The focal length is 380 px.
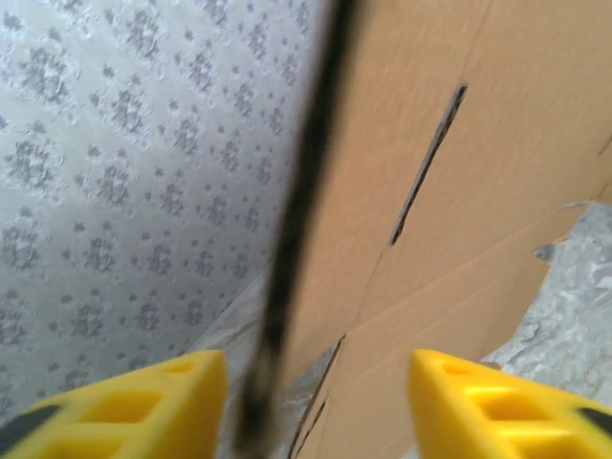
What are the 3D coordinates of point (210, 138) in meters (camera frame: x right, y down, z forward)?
(-0.143, -0.132, 0.537)

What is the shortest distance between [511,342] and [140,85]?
59.0 cm

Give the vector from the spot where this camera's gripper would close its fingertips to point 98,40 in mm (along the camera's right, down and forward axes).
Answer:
(-221, -231, 291)

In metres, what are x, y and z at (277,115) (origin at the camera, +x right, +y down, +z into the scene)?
(-0.056, -0.195, 0.638)

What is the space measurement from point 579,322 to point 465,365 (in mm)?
583

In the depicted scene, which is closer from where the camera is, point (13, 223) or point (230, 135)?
point (13, 223)

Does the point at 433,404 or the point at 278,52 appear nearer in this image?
the point at 433,404

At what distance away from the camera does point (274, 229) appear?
728 millimetres

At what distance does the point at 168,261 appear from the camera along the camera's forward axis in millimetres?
541

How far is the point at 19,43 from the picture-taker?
0.333 meters

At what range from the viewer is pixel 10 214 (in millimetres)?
364

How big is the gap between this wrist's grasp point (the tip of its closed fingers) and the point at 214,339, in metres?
0.559

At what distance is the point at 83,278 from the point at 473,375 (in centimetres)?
47.8

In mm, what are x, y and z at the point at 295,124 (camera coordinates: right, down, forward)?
(-29, -192, 686)

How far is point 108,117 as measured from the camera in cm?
41.4

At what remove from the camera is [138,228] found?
48.4cm

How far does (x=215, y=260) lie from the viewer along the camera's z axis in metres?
0.619

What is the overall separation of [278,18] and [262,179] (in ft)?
0.832

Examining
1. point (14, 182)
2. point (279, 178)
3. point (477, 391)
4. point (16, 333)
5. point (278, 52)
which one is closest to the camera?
point (477, 391)

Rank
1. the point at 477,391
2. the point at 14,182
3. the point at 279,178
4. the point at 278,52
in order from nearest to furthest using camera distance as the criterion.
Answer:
the point at 477,391 < the point at 14,182 < the point at 278,52 < the point at 279,178

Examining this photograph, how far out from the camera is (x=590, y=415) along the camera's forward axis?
6.0 centimetres

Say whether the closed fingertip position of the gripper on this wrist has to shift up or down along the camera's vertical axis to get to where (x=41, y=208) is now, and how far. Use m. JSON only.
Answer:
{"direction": "up", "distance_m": 0.057}

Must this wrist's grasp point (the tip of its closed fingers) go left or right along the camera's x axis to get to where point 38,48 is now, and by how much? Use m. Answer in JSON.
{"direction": "left", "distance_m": 0.254}

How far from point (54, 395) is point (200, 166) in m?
0.343

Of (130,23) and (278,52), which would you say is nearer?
(130,23)

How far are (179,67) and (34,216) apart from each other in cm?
23.9

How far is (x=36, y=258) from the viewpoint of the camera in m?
0.396
